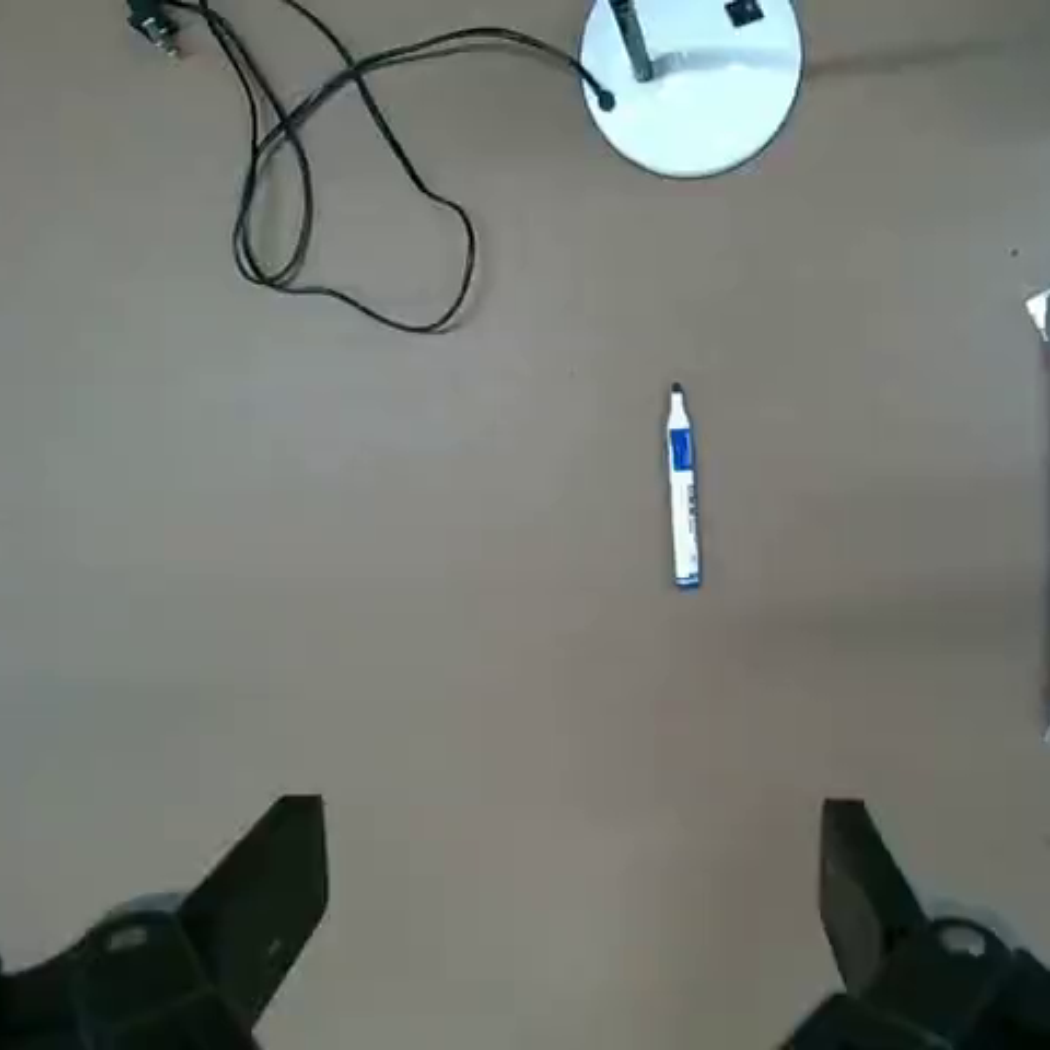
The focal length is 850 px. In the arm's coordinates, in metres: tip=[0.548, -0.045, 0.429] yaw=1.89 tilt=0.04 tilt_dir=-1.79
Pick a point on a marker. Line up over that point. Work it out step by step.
Marker: at (685, 486)
Going straight down, the gripper lands at: (644, 546)
Gap right in the image ≈ 0.028 m
Gap up in the image ≈ 0.040 m
Image right, in the arm's axes = (cos(yaw), sin(yaw)) = (cos(1.89), sin(1.89)) = (-0.314, 0.949)
Image up, in the arm's axes = (-sin(yaw), cos(yaw)) = (-0.949, -0.314)
Move = gap right · image right + gap up · image up = 0.028 · (-0.314, 0.949) + 0.040 · (-0.949, -0.314) = (-0.047, 0.014) m
Target = tip + move = (0.548, -0.045) + (-0.047, 0.014) = (0.501, -0.031) m
Length of the move = √((-0.047)² + 0.014²) = 0.049 m
Lined up before the move (within 0.02 m)? 0.049 ≥ 0.02, so no
